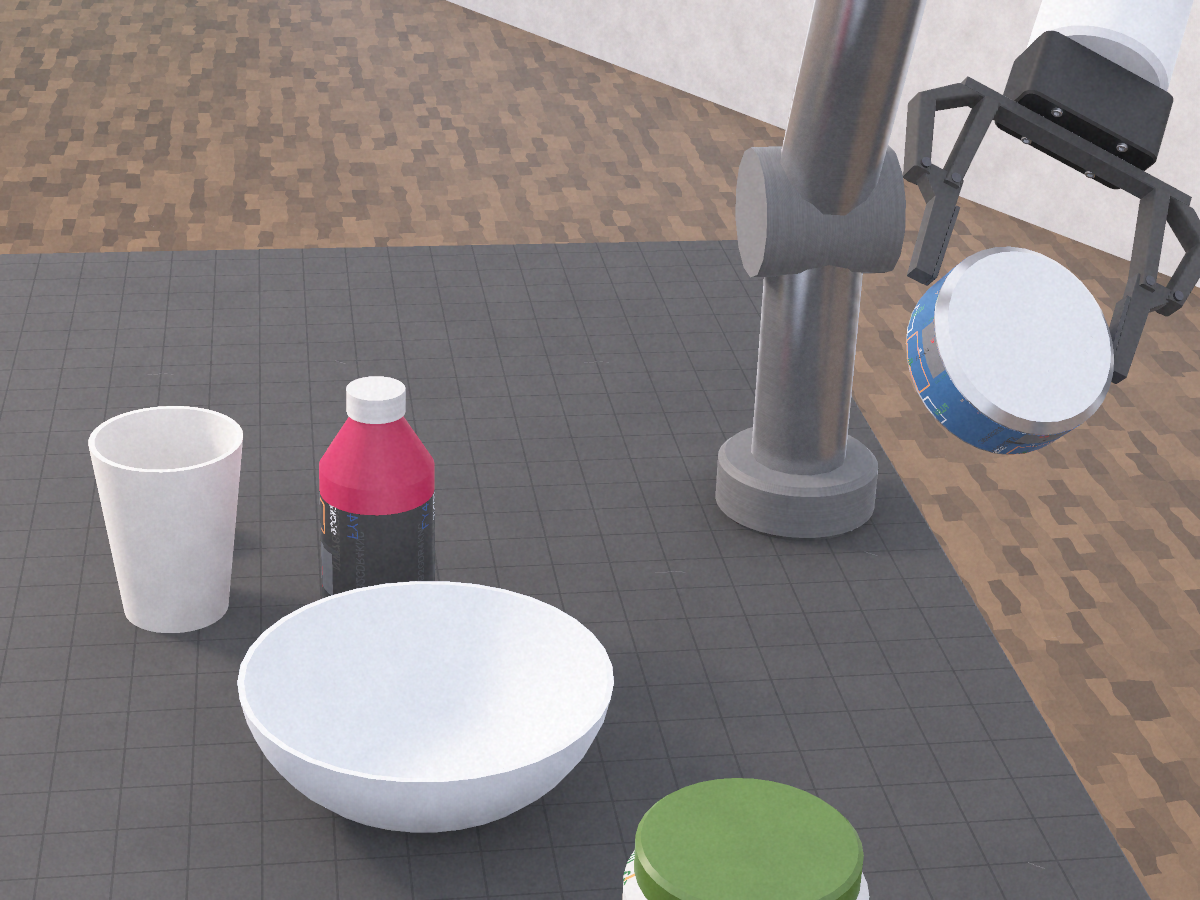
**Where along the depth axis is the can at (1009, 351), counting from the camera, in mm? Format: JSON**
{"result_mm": 889}

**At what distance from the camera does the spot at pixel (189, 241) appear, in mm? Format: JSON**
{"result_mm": 3576}

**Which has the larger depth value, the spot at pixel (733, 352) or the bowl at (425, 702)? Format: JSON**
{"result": "spot at pixel (733, 352)"}

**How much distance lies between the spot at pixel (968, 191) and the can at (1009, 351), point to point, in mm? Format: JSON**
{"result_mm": 3081}

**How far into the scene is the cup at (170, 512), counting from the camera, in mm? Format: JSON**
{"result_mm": 1096}

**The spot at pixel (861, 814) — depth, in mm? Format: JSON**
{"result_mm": 1011}

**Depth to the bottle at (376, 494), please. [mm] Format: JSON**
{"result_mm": 1080}

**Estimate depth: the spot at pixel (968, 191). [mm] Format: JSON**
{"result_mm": 3897}

